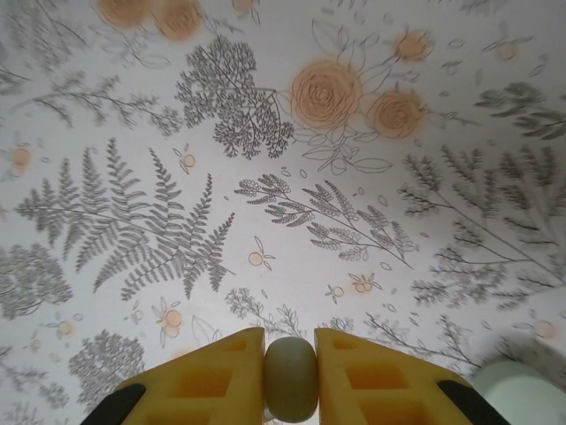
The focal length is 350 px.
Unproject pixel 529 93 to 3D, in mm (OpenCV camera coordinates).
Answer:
(129, -63, 180)

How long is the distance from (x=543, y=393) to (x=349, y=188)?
0.134m

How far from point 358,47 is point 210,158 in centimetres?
10.9

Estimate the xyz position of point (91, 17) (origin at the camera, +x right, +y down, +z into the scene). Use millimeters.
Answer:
(-129, -130, 227)

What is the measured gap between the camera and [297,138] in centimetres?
20.3

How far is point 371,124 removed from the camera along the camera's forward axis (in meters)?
0.195

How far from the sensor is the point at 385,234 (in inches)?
7.66

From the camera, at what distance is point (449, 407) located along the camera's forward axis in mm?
55

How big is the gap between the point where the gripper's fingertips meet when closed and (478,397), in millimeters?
48

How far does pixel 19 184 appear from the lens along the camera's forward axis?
0.783 ft

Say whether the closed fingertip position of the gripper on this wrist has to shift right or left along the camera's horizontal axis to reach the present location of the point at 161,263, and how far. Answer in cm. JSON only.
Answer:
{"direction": "left", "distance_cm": 8.0}

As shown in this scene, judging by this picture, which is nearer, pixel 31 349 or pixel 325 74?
pixel 325 74

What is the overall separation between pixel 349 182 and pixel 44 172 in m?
0.206

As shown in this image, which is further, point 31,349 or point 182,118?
point 31,349

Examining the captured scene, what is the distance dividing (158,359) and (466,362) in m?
0.184

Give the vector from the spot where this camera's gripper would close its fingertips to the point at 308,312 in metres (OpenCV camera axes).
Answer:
(0.012, 0.023, 0.110)

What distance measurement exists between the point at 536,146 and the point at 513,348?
0.108 metres

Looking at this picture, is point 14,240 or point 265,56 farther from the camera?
point 14,240

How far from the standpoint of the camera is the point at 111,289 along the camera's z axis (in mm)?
226

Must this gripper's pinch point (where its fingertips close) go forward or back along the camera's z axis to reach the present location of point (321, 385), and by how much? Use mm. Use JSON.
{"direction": "back", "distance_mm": 21}

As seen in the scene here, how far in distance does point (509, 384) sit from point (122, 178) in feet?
0.803

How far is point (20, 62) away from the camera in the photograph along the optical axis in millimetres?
237

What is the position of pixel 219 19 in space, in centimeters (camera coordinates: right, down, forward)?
(-4.1, -11.9, 21.1)

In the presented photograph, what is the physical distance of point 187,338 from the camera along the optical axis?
21.7cm

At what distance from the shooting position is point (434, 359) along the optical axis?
0.191 m
